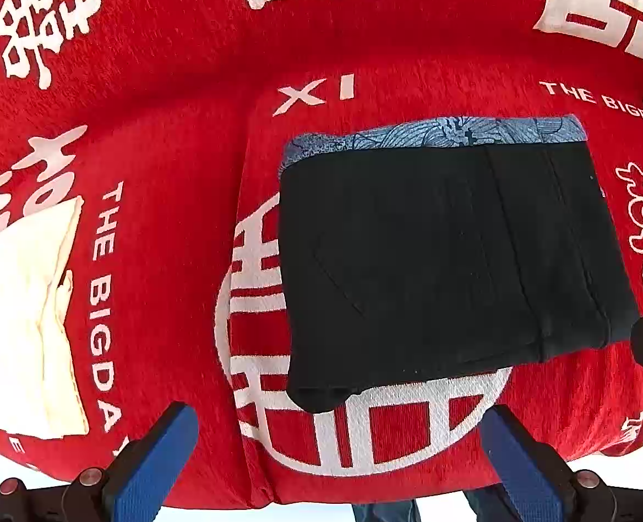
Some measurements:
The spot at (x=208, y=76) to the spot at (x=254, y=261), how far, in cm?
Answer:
26.6 cm
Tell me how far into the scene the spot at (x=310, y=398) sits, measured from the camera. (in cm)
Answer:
22.2 cm
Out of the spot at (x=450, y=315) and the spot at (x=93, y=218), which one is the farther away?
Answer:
the spot at (x=93, y=218)
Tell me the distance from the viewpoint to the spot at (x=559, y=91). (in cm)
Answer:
33.8 cm
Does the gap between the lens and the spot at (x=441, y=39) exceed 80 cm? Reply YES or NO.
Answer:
NO
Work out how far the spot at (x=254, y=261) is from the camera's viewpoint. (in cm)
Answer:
33.3 cm
